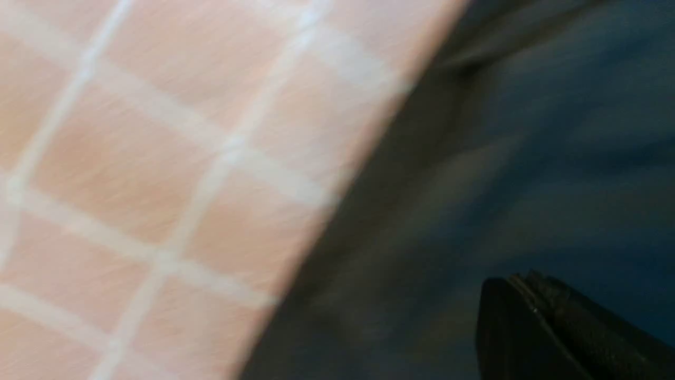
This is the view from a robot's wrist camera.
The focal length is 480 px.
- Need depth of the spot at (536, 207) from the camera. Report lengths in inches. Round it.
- 7 in
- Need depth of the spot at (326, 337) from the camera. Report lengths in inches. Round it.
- 7 in
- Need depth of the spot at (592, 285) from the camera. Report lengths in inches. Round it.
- 7 in
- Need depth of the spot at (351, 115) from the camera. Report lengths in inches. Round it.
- 6 in
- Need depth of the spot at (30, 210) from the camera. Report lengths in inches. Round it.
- 6 in
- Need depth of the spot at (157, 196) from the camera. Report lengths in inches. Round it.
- 6 in
